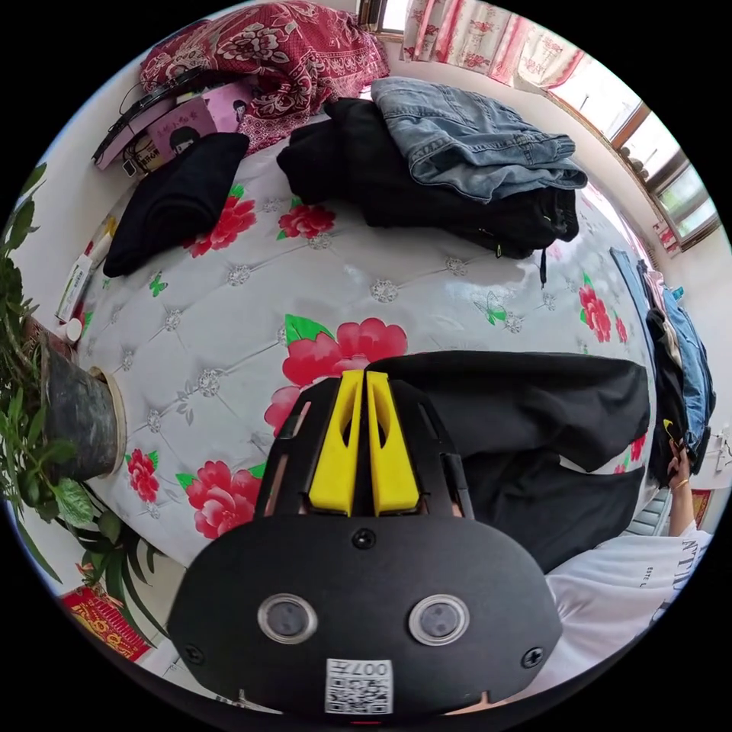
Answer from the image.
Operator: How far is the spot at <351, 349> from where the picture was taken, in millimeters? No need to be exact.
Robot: 243 millimeters
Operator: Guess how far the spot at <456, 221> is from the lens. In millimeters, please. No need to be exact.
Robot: 219 millimeters
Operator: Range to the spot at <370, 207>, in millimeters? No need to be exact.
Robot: 218 millimeters
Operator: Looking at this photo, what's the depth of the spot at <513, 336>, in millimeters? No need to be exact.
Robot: 268 millimeters
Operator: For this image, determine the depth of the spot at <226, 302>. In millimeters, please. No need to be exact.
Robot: 240 millimeters
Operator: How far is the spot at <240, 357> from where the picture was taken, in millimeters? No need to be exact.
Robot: 232 millimeters
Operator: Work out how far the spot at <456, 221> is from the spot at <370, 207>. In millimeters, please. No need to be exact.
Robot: 110 millimeters
